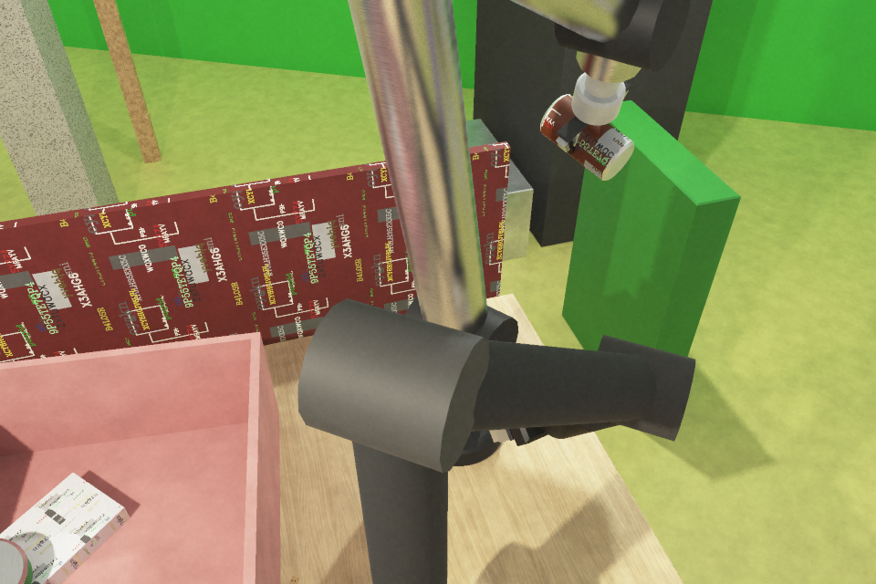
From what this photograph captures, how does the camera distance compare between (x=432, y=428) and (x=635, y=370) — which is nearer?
(x=432, y=428)

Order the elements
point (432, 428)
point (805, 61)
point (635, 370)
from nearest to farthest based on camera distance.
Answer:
point (432, 428)
point (635, 370)
point (805, 61)

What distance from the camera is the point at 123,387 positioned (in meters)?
0.942

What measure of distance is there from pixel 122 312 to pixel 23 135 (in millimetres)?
1618

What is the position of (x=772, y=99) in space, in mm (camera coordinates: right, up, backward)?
(1723, 990, -3632)

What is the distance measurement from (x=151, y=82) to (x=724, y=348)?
3.392 meters

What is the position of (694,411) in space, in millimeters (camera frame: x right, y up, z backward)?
(817, -382, -2241)

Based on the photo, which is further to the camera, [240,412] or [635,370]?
[240,412]

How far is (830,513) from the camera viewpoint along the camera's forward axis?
197.1cm

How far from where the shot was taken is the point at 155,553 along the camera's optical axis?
878mm

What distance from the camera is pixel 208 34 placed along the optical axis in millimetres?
4155

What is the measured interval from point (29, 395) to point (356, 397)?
2.421 ft

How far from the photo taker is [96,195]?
259.8 cm

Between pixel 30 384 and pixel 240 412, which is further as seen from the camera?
pixel 240 412

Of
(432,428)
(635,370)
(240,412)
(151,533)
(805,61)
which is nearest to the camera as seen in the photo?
(432,428)

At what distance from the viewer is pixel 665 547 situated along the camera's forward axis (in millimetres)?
1895

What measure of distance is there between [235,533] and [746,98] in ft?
11.734

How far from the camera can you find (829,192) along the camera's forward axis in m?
3.189

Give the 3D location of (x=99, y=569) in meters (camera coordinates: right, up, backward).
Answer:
(-0.413, -0.340, -0.862)

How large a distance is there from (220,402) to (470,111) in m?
3.040

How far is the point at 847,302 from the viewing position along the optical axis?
263.0 centimetres

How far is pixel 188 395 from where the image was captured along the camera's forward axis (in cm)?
97.3

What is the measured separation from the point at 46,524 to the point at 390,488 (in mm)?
663
